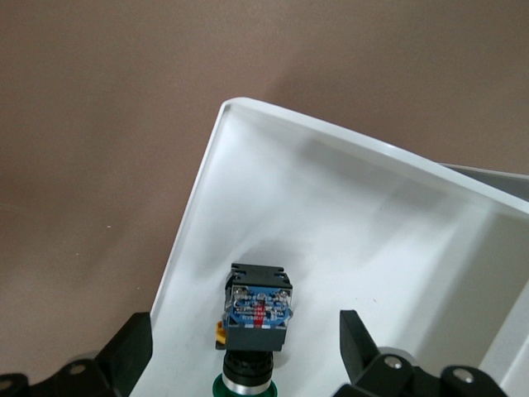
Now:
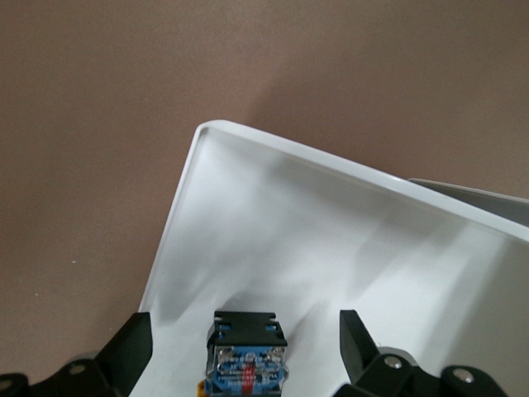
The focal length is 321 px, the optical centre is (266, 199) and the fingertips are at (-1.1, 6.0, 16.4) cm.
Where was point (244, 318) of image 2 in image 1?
[256, 268]
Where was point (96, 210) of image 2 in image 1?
[129, 181]
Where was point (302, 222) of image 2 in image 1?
[313, 191]
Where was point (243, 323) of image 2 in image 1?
[256, 272]
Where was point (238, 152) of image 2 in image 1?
[256, 125]
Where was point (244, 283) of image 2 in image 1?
[258, 240]
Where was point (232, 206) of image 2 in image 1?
[252, 176]
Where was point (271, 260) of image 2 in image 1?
[282, 221]
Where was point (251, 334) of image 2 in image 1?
[262, 279]
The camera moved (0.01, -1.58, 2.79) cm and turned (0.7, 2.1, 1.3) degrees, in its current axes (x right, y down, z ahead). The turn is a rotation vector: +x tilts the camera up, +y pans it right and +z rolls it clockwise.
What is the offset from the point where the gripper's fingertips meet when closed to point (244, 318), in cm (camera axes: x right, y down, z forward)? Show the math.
Match in image 1: (256, 268)
Lens distortion: small
Without the rotation = (256, 268) rotated by (-0.7, -2.1, -1.3) degrees = (246, 273)
Shift in y = 273 − 318 = -45 px
Pixels from centre = 273 − 199 = 74 px
Depth = (focal length × move down − pixels from centre × move ahead) ÷ shift = (321 × (-1.58) − 74 × 2.79) ÷ (-45) = (-507.18 − 206.46) ÷ (-45) = -713.64 ÷ (-45) = 15.9 cm
Right of the camera = (x − centre x) × depth ÷ focal length = (244 − 266) × 15.9 ÷ 321 = -1.1 cm
Down from the camera = (y − centre y) × depth ÷ focal length = (318 − 199) × 15.9 ÷ 321 = 5.9 cm
From the fingertips = (right, down, depth) − fingertips = (-1.1, 5.9, 15.9) − (-1.1, 6.0, 16.4) = (0.0, -0.1, -0.5) cm
Between the fingers? yes
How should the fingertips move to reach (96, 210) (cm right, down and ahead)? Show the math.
Match in image 1: (129, 181)
Lens distortion: small
Without the rotation = (129, 181) rotated by (-0.7, -2.1, -1.3) degrees = (115, 188)
Shift in y = 188 − 210 = -22 px
Pixels from centre = 188 − 199 = -11 px
Depth = (focal length × move down − pixels from centre × move ahead) ÷ shift = (321 × (-1.58) − (-11) × 2.79) ÷ (-22) = (-507.18 − (-30.69)) ÷ (-22) = -476.49 ÷ (-22) = 21.7 cm
Right of the camera ≈ -11.7 cm
Down from the camera ≈ 0.7 cm
From the fingertips = (right, down, depth) − fingertips = (-11.7, 0.7, 21.7) − (-1.1, 6.0, 16.4) = (-10.6, -5.3, 5.3) cm
Between the fingers? no
